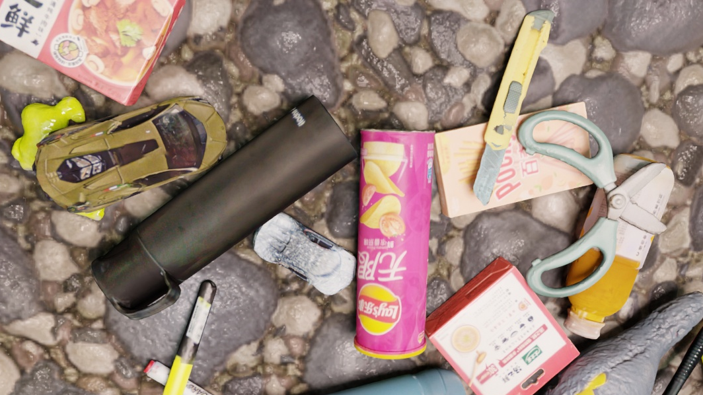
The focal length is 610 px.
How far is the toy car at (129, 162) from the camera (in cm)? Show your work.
Opposite edges: (37, 181), (223, 120)
Actual size across the line of sight ≈ 16.3 cm
Size in pixels = √((223 - 37)² + (181 - 120)²) = 196 px
Depth = focal length · actual size / size in pixels = 610 · 16.3 / 196 = 50.7 cm
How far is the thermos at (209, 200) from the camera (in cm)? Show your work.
Opposite edges: (109, 302), (336, 121)
Actual size across the line of sight ≈ 25.4 cm
Size in pixels = √((336 - 109)² + (302 - 121)²) = 290 px
Depth = focal length · actual size / size in pixels = 610 · 25.4 / 290 = 53.4 cm
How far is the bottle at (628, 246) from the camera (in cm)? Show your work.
Opposite edges: (647, 158), (580, 336)
Actual size across the line of sight ≈ 19.6 cm
Size in pixels = √((647 - 580)² + (336 - 158)²) = 190 px
Depth = focal length · actual size / size in pixels = 610 · 19.6 / 190 = 62.9 cm
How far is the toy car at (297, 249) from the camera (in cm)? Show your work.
Opposite edges: (259, 227), (350, 282)
Actual size across the line of sight ≈ 10.2 cm
Size in pixels = √((350 - 259)² + (282 - 227)²) = 106 px
Depth = focal length · actual size / size in pixels = 610 · 10.2 / 106 = 58.7 cm
